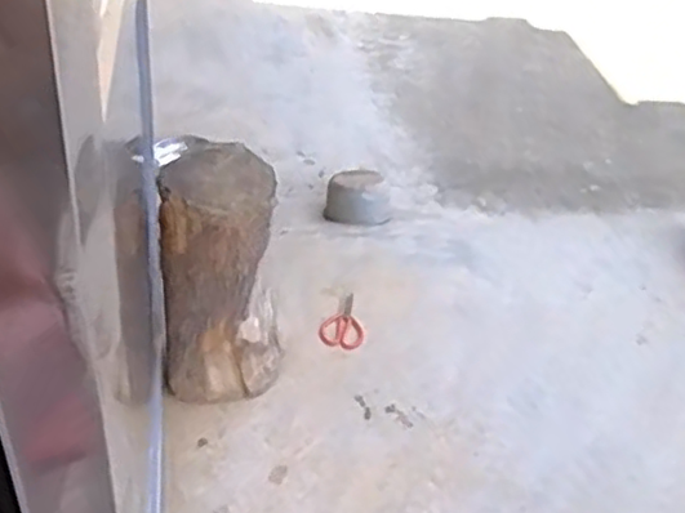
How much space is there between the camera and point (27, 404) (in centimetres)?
120.4

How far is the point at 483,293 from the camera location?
2002 millimetres

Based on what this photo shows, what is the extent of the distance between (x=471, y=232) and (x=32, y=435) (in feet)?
4.465

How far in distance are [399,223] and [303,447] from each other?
839 millimetres

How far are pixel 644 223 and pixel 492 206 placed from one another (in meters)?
0.474

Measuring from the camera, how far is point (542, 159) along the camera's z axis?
2719 millimetres

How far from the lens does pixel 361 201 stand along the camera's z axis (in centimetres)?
222.3

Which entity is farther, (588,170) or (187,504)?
(588,170)

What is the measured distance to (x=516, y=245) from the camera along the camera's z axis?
2.228 m

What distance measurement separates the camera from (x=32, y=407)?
120.9 centimetres

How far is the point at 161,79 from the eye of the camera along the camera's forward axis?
262.7 cm

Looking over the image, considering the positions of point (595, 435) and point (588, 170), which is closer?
point (595, 435)

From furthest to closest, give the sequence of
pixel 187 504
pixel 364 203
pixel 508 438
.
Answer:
1. pixel 364 203
2. pixel 508 438
3. pixel 187 504

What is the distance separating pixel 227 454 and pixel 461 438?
0.481 metres

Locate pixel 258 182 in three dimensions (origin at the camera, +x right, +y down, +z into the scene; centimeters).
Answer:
(-15.5, -13.8, 146.9)

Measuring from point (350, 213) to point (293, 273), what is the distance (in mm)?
375

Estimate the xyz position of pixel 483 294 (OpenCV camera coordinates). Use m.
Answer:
(0.360, 0.097, 1.994)

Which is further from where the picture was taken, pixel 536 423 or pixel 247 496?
pixel 536 423

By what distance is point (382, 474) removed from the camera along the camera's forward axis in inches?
61.54

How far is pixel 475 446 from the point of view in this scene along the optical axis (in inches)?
64.51

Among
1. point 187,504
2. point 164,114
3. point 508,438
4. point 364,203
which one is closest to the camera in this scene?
point 187,504

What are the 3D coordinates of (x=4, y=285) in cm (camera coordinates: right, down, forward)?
(-27.3, 2.3, 65.5)

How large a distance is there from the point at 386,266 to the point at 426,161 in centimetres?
72.9
